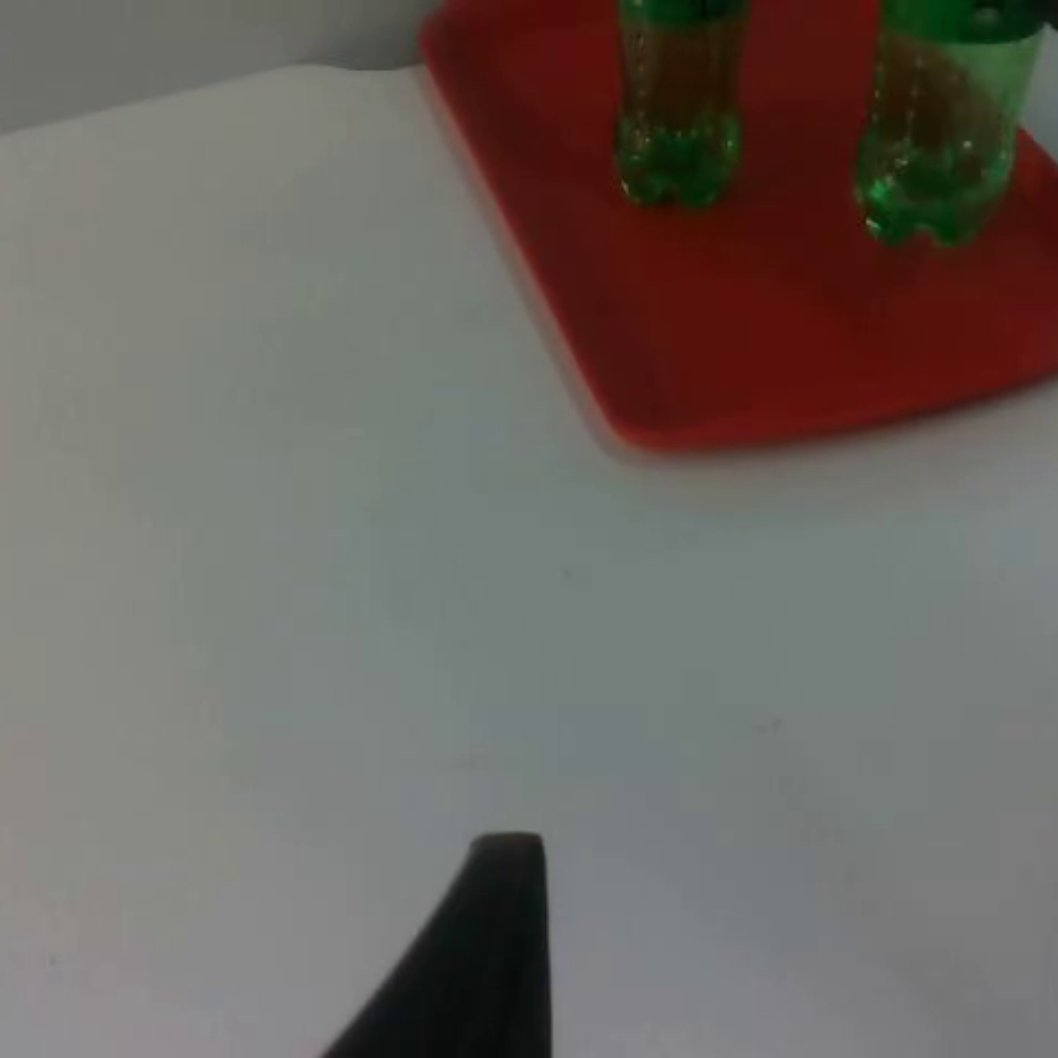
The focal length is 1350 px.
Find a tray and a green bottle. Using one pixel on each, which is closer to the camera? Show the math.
Tray: at (748, 320), depth: about 59.0 cm
Green bottle: at (955, 60), depth: about 51.4 cm
Depths: 51.4 < 59.0
Answer: green bottle
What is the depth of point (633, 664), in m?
0.477
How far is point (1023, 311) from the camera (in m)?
0.593
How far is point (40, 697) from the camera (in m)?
0.469
